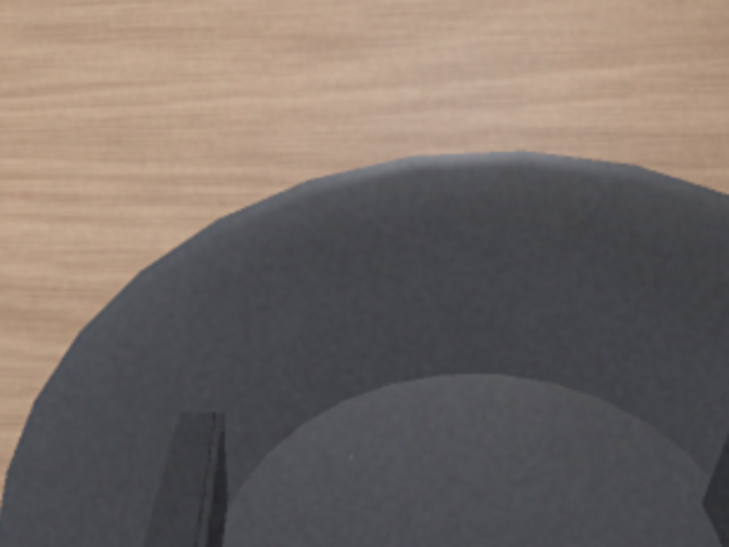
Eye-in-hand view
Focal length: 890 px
The straight-line distance between the plate at <507, 545> and the spot at <685, 365> is 5.7 cm.
The straight-line distance between the spot at <661, 43> and the spot at <462, 166> is 4.5 cm.
The straight-line distance between the spot at <254, 190> and the spot at <623, 13> is 7.9 cm.
The straight-line distance between the spot at <169, 171> and the spot at <263, 332> is 4.0 cm.
The camera's distance to the spot at <254, 190> comes out to 18.8 cm.
The range from the camera to the plate at <507, 545> is 19.8 cm.
